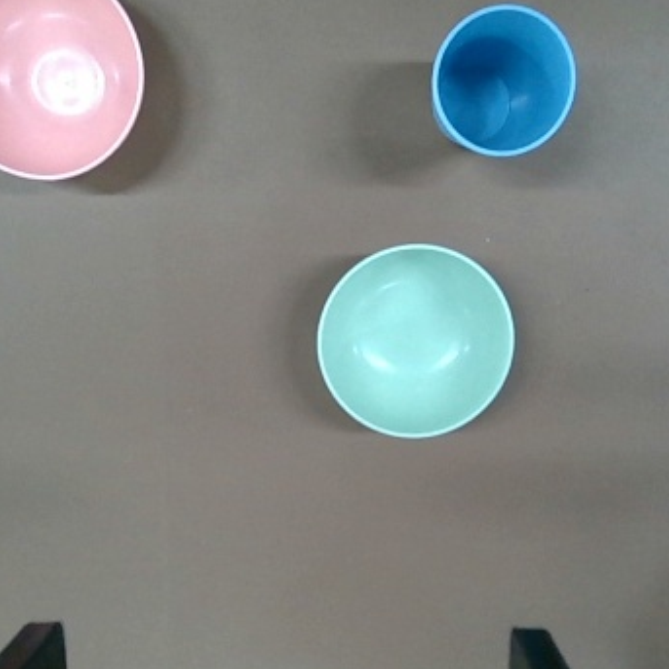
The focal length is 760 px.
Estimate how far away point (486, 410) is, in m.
0.585
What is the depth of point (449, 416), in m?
0.541
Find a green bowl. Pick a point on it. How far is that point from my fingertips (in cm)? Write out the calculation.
Where the fingertips would meet: pixel (294, 644), depth ≈ 16.4 cm
Green bowl: pixel (414, 328), depth ≈ 56.7 cm
Forward = object depth - fingertip depth = 56.7 - 16.4 = 40.3 cm
Right of the fingertips ≈ 6.3 cm
Down from the fingertips ≈ -9.1 cm
Straight-line distance = sqrt(forward^2 + right^2 + down^2) = sqrt(40.3^2 + 6.3^2 + (-9.1)^2) = 41.8 cm
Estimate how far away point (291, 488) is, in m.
0.597
